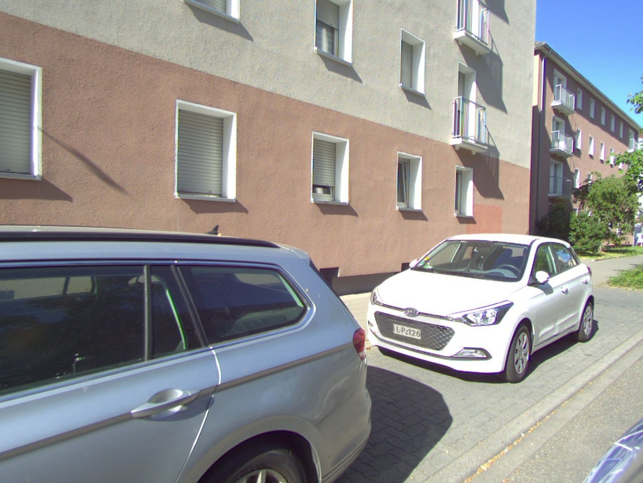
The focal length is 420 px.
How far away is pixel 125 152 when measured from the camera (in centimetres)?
559

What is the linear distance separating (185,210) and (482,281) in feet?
13.8

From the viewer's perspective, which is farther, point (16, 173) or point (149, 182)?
point (149, 182)

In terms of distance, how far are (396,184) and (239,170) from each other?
442 cm

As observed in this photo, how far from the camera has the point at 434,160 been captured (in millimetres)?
11245

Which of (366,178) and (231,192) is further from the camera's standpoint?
(366,178)

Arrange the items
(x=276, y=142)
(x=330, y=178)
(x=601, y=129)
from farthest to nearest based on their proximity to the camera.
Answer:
(x=601, y=129) → (x=330, y=178) → (x=276, y=142)

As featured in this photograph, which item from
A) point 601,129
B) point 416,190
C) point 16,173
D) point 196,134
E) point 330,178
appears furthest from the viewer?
point 601,129

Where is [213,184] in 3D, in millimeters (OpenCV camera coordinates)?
(-1835, -933, 6972)

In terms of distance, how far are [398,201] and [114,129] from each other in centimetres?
718

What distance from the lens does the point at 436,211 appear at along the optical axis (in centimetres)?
1142

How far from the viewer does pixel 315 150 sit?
8634 mm

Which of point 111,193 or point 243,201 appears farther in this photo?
point 243,201

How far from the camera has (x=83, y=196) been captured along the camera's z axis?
524 cm

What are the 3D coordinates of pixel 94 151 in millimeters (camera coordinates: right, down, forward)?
(-2995, -1135, 5302)

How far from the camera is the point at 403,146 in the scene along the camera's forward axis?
10.3 meters

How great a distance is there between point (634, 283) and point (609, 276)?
5.56ft

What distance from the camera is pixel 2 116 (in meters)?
4.83

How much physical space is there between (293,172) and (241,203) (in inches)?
51.1

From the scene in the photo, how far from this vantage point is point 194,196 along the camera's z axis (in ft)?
20.8

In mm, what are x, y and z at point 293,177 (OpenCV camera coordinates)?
(-536, -1144, 7804)

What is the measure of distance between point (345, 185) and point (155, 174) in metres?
4.23

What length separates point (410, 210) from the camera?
34.5 feet
